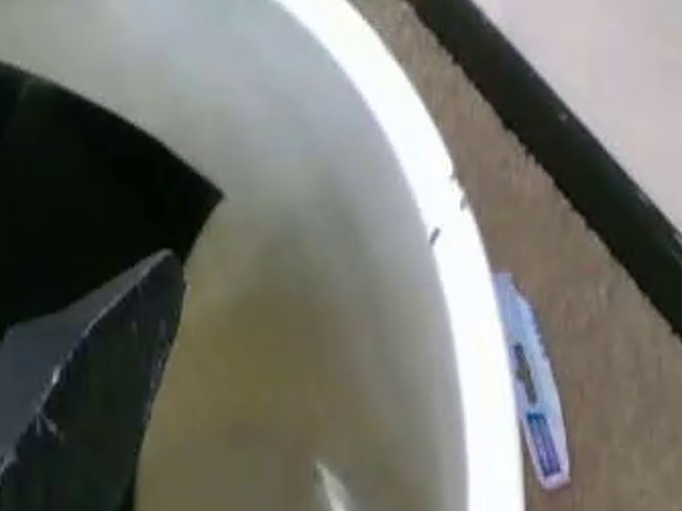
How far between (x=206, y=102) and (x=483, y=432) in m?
0.133

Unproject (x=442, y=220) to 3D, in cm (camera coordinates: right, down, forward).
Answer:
(2.1, -0.5, 13.8)

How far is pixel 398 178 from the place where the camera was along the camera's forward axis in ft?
0.485

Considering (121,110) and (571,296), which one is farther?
(571,296)

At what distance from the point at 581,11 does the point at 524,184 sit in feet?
0.376

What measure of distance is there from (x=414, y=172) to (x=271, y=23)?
0.053 m

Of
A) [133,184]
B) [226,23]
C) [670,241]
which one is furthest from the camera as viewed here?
[670,241]

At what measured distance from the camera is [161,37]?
20.5 cm

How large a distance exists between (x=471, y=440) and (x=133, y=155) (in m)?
0.165

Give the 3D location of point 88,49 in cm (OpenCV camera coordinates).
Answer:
(-8.1, -5.0, 21.9)

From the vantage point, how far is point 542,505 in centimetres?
38.8

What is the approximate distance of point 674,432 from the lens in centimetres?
38.5

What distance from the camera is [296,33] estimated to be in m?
0.165

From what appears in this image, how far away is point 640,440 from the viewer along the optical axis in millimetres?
388

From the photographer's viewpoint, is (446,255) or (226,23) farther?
(226,23)

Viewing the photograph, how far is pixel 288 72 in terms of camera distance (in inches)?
6.98

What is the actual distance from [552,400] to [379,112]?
11.79 inches

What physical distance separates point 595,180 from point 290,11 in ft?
1.023

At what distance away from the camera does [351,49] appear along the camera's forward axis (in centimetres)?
15.4

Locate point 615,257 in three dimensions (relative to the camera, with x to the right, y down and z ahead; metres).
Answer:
(0.182, 0.001, 0.427)

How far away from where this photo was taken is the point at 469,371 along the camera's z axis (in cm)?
12.5

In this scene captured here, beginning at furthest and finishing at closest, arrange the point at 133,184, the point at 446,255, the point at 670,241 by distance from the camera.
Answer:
the point at 670,241 > the point at 133,184 > the point at 446,255

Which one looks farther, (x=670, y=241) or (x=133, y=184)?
(x=670, y=241)
